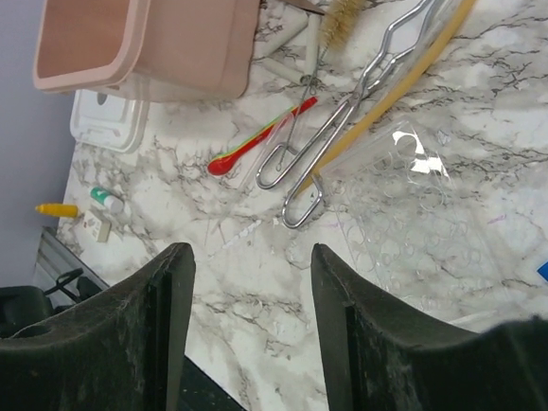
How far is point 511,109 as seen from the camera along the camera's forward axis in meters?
0.258

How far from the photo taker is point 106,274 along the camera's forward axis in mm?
582

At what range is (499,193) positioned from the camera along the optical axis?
0.258m

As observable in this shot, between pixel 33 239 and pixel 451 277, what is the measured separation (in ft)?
2.384

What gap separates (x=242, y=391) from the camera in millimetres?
387

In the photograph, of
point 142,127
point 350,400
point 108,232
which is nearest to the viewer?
point 350,400

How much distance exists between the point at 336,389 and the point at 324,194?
252mm

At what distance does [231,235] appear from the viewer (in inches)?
16.39

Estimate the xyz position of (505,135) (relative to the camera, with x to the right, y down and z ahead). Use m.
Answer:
(0.145, -0.044, 0.258)

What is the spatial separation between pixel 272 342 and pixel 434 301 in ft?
0.505

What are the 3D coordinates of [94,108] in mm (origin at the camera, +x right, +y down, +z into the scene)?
(-275, -149, 619)

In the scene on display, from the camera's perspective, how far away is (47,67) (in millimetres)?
432

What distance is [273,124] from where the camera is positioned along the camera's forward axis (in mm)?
386

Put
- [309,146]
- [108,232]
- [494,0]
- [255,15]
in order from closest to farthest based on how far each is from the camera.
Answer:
[494,0] → [309,146] → [255,15] → [108,232]

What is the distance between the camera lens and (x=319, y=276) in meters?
0.121

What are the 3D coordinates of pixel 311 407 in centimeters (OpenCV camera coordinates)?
(3.1, 16.4, 33.5)

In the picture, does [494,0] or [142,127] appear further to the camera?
[142,127]

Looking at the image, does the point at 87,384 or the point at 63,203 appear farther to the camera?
the point at 63,203

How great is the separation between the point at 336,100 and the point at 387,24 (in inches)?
2.75

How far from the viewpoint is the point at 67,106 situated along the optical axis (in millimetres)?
714

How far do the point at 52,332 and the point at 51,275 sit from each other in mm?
732

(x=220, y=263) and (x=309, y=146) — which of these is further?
(x=220, y=263)

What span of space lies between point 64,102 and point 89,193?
193 millimetres
